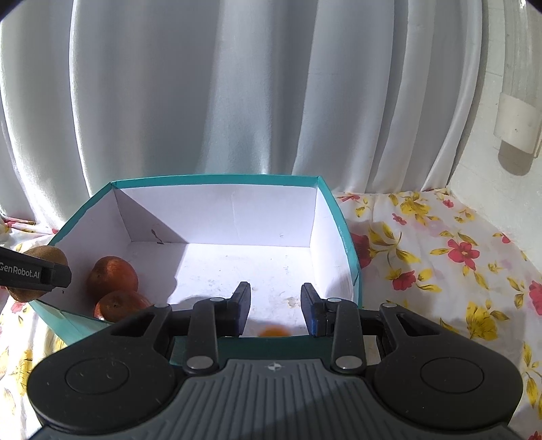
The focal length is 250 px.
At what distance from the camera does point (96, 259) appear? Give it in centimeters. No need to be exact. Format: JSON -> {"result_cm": 27}
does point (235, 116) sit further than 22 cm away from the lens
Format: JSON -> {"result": true}
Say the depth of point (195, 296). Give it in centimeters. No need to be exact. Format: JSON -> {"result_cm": 28}
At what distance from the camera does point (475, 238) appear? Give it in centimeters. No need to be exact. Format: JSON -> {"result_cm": 36}
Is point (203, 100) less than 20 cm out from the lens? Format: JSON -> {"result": false}
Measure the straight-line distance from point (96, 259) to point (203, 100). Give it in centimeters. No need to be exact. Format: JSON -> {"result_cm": 26}
